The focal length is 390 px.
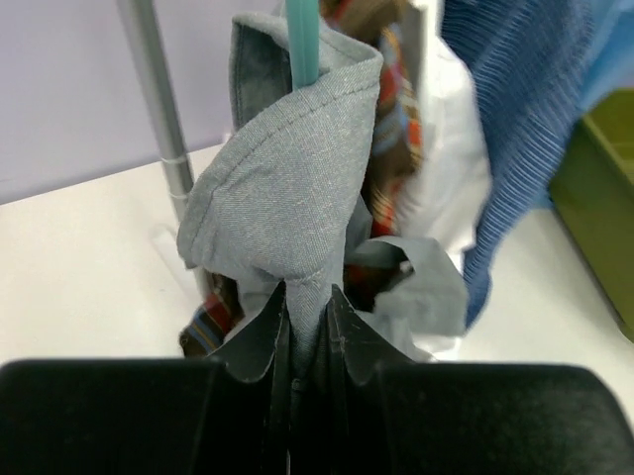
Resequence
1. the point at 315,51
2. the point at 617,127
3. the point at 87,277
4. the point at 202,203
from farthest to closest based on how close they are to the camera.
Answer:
the point at 617,127 > the point at 87,277 > the point at 202,203 > the point at 315,51

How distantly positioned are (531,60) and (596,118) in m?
0.341

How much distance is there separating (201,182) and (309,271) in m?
0.041

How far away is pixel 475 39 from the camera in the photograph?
41.0 centimetres

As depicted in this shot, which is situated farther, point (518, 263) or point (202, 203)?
point (518, 263)

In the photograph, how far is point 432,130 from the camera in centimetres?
39.0

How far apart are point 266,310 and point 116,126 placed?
661mm

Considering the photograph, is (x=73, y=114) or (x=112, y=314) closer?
(x=112, y=314)

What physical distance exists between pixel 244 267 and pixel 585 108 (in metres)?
0.583

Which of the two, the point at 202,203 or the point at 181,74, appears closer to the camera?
the point at 202,203

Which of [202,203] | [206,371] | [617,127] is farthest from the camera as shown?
[617,127]

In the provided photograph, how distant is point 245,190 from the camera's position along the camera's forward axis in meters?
0.103

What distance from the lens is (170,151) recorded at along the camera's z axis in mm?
295

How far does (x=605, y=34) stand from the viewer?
45.7 cm

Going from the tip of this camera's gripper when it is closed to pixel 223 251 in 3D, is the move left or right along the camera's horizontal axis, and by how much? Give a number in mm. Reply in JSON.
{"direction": "left", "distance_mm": 27}

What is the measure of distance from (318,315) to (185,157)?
9.61 inches

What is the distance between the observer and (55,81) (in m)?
0.554

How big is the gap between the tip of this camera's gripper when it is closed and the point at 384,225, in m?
0.239

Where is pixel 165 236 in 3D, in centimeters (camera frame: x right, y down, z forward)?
(-24.1, -0.8, 60.9)

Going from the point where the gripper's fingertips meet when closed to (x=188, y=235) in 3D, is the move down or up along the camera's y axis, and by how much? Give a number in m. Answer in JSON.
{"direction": "up", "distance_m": 0.021}

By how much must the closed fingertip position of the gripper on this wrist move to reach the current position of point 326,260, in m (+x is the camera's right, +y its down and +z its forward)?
(0.004, -0.014, -0.047)

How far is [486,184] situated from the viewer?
1.553ft

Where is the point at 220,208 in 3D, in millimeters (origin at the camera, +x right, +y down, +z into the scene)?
(-28, -9, 109)

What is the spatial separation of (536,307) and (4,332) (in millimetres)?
747

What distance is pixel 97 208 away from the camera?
653 millimetres

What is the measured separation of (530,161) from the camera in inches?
15.64

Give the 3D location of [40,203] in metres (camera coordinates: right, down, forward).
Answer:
(-0.481, -0.065, 0.660)
